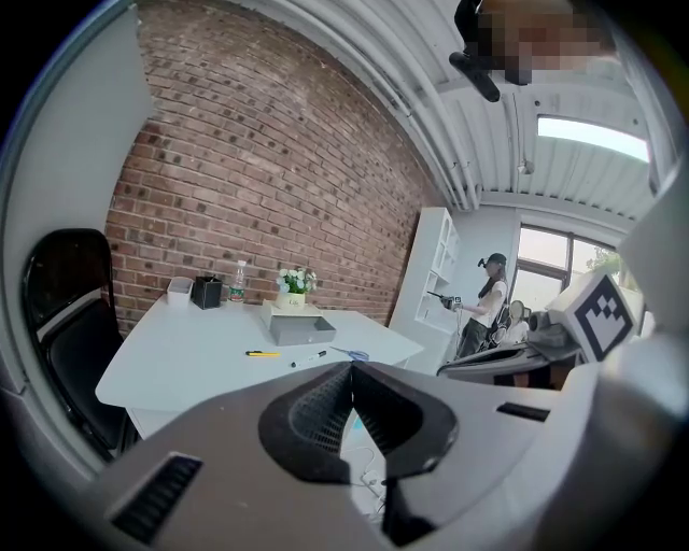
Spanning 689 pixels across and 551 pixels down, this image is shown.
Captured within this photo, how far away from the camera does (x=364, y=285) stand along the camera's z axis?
133.9 centimetres

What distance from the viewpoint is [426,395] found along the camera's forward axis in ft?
0.195

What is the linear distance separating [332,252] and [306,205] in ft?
1.113

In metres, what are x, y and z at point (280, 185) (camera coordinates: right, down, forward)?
(-0.341, -0.478, 0.742)

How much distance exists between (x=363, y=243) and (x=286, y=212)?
61.4cm

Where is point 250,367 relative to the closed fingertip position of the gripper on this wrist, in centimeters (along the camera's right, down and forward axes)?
(-26.3, 18.4, 25.3)

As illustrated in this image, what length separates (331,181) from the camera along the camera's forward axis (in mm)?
918

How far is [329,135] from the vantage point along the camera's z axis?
81.7 centimetres

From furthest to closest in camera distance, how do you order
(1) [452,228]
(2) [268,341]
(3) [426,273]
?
(1) [452,228]
(3) [426,273]
(2) [268,341]

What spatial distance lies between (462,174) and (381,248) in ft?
5.373

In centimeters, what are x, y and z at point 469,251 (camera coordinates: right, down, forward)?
(185.7, -40.4, 209.8)

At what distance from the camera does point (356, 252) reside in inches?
47.22

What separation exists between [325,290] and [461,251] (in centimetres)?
223.4

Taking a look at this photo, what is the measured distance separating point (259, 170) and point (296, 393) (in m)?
0.919

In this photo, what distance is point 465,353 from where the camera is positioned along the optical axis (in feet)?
4.533

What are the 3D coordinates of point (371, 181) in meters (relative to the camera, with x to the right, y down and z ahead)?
(0.193, -0.738, 1.126)

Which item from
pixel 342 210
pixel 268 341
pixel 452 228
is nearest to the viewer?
pixel 268 341

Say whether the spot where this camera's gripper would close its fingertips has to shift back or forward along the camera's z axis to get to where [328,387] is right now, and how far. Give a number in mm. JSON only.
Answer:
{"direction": "back", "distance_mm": 26}

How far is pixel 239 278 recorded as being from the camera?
1.937ft

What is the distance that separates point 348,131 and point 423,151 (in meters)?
1.081

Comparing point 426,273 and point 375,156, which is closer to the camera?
point 375,156

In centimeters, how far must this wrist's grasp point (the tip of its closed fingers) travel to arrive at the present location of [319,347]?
53.4

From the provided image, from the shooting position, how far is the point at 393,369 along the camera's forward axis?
0.309 feet

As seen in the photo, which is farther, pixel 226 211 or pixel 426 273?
pixel 426 273

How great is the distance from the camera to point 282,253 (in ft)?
2.776

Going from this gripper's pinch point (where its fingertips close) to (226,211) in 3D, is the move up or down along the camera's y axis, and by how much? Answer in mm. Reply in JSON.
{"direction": "up", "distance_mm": 359}

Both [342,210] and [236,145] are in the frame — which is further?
[342,210]
